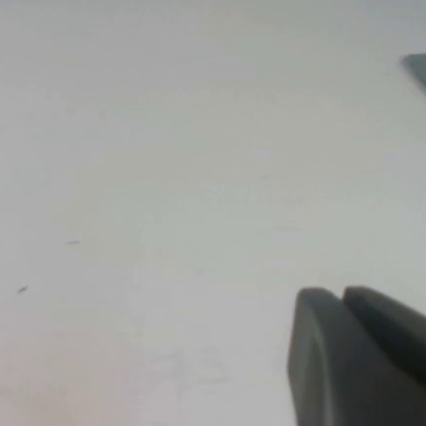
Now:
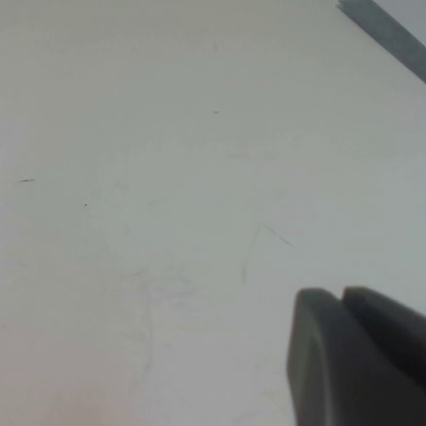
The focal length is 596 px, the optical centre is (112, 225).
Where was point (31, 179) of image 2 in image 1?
[75, 241]
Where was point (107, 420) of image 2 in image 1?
out of view
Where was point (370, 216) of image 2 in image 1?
out of view
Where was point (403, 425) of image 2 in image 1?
on the gripper
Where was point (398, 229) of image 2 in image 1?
out of view
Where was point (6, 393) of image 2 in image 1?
out of view
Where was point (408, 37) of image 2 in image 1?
out of view
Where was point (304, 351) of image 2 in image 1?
on the gripper
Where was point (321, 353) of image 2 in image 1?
on the gripper
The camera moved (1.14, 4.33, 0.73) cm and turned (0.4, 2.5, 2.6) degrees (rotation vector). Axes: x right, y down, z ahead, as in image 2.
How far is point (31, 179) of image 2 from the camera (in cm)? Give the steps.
In image 1: (75, 241)
Lens distortion: small
With the camera's turn undone = (75, 241) rotated by (-0.4, -2.5, -2.6) degrees = (50, 247)
Shift in y = 247 − 179 = 68 px
Pixels from centre = 247 − 225 = 22 px
Depth = (focal length × move down − pixels from centre × move ahead) ÷ shift = (596 × 4.33 − 22 × 0.73) ÷ 68 = (2580.68 − 16.06) ÷ 68 = 2564.62 ÷ 68 = 37.7 cm
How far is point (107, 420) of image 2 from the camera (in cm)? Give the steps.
In image 1: out of view, so can't triangulate
Depth by eye ≈ 25.4 cm
